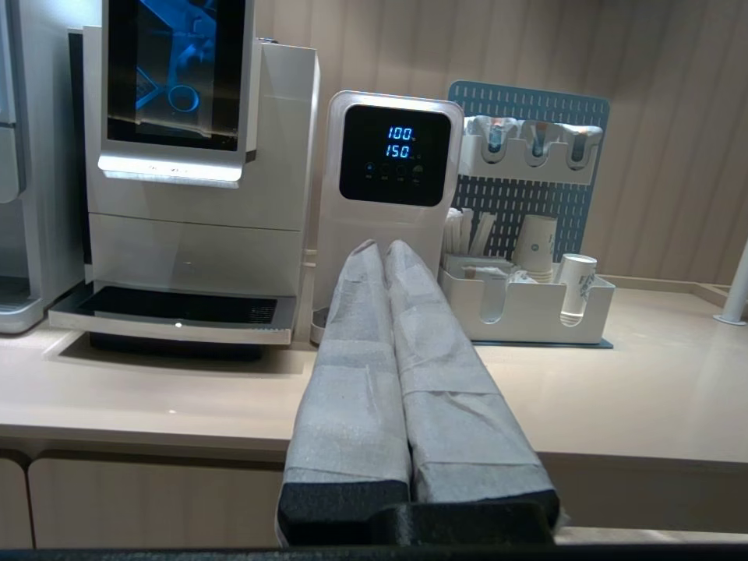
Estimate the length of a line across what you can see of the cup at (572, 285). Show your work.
Real span ≈ 11.1 cm
Opposite edges: (563, 323), (581, 255)
Span in the image = √((581 − 563)² + (323 − 255)²) = 70 px
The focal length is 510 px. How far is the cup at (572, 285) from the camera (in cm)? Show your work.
Distance = focal length × real span / span in the image = 510 × 11.1 / 70 = 80.9 cm
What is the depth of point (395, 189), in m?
0.696
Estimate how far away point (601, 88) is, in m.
1.092
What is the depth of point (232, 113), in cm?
56.6
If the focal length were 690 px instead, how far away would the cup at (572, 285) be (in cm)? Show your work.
Distance = focal length × real span / span in the image = 690 × 11.1 / 70 = 109.4 cm
